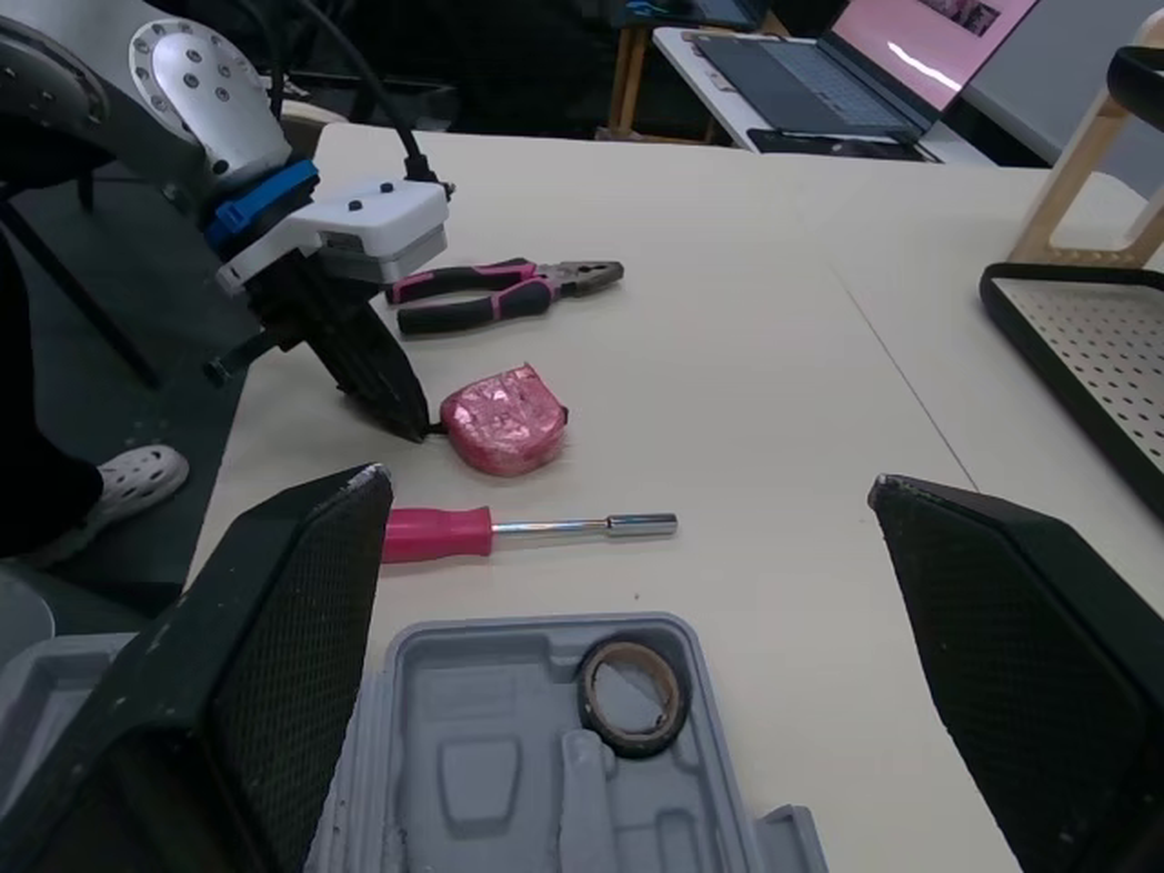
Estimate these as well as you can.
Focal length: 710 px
How far should the jaws open to grab the dark tape roll at x=621, y=650?
Options: 3.5 inches | 0.4 inches | 1.7 inches | 0.8 inches
1.7 inches
